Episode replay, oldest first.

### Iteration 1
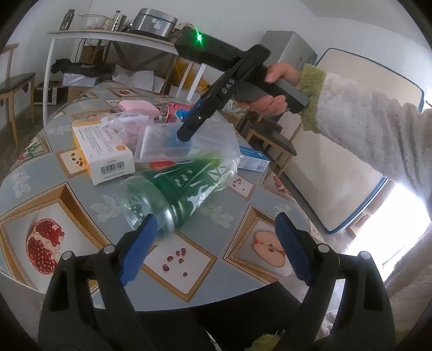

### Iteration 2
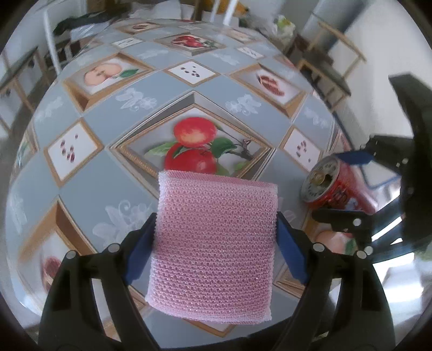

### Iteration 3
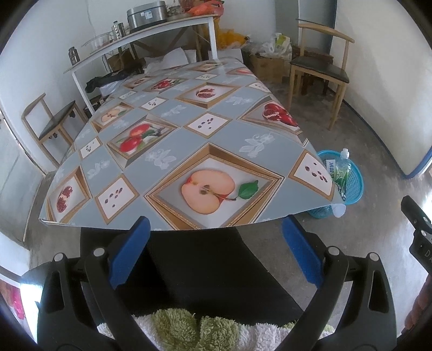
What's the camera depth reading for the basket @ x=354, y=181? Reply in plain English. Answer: The camera sees the basket @ x=354, y=181 at a depth of 50.5 cm.
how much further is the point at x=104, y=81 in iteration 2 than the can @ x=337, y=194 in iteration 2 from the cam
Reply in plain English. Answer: Seen from the camera, the point at x=104, y=81 in iteration 2 lies further off than the can @ x=337, y=194 in iteration 2 by about 5.6 cm.
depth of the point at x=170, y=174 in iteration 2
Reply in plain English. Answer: From the lens, the point at x=170, y=174 in iteration 2 is about 10.9 cm away.
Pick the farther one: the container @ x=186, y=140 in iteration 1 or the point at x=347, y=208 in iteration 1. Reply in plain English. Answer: Comparing the container @ x=186, y=140 in iteration 1 with the point at x=347, y=208 in iteration 1, the object at greater depth is the point at x=347, y=208 in iteration 1.
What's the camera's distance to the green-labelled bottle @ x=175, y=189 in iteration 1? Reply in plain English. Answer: The camera's distance to the green-labelled bottle @ x=175, y=189 in iteration 1 comes out to 16.3 cm.
